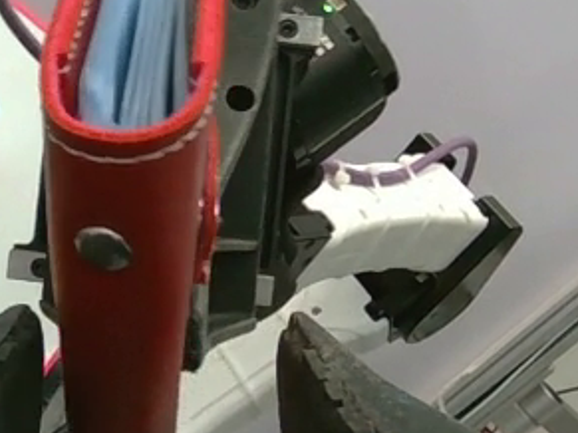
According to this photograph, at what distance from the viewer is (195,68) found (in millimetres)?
103

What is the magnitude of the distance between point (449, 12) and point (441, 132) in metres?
0.11

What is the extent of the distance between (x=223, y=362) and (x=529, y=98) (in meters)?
0.40

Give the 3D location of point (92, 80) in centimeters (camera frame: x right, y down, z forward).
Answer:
(-2.4, -1.6, 10.2)

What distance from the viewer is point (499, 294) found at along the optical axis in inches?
33.74

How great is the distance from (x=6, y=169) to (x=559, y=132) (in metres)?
0.50

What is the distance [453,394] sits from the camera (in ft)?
2.85

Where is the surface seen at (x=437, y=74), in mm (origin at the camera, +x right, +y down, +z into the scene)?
(131, -128, 802)

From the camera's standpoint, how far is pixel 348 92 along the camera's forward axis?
0.34 meters

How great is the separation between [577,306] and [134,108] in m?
0.78

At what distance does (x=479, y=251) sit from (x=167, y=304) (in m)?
0.48

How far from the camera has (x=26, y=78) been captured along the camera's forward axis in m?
0.76

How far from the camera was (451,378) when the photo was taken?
0.88 m

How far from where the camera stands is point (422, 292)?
1.898 ft

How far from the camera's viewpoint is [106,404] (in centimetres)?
11.6

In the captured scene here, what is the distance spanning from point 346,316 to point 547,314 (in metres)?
0.32

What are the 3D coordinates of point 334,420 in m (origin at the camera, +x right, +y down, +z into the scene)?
(0.005, 0.022, 0.096)

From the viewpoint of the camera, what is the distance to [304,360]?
11.9cm
